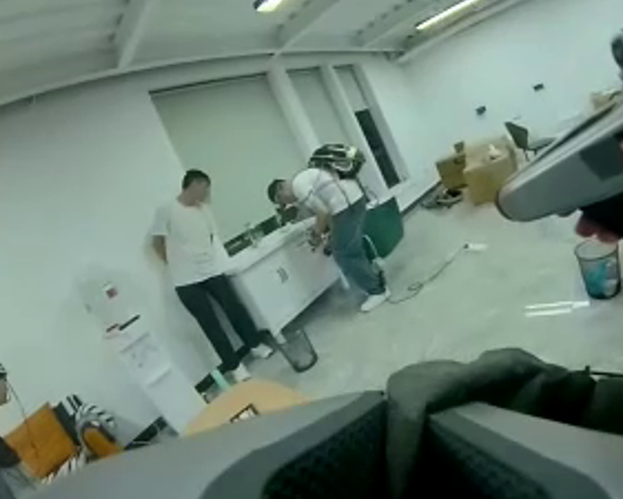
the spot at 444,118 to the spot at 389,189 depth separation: 0.69 m.
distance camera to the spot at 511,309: 1.55 m.
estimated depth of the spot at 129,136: 2.55 m.
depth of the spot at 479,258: 2.26 m.
